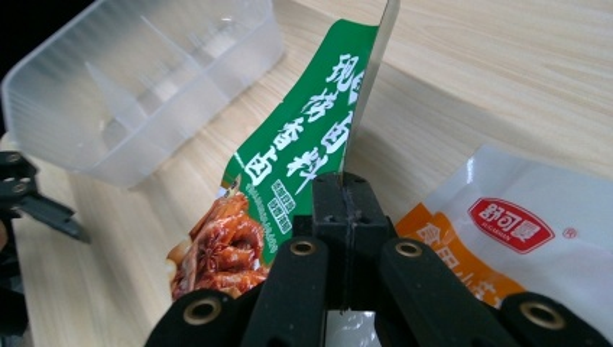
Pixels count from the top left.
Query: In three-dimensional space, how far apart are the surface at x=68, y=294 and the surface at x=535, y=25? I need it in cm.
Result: 43.5 cm
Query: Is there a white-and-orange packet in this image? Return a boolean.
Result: true
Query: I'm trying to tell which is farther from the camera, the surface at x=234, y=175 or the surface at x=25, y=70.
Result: the surface at x=25, y=70
